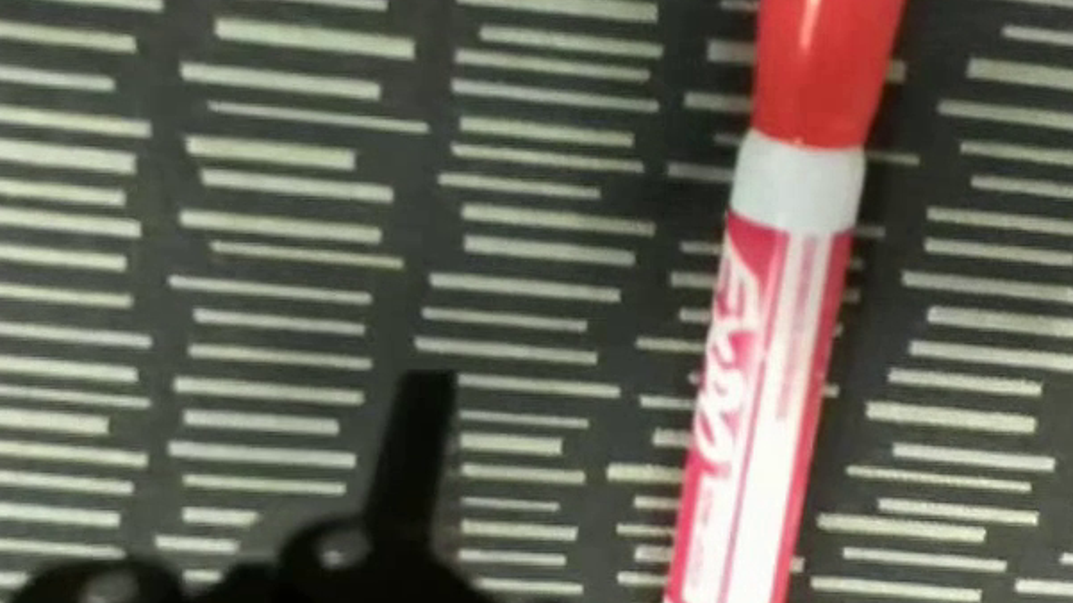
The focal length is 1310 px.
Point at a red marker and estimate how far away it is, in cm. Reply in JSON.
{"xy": [782, 325], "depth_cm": 18.2}
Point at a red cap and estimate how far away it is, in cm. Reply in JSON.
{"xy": [831, 47], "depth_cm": 16.3}
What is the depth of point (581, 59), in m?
0.18
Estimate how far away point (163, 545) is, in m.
0.21
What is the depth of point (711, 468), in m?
0.19
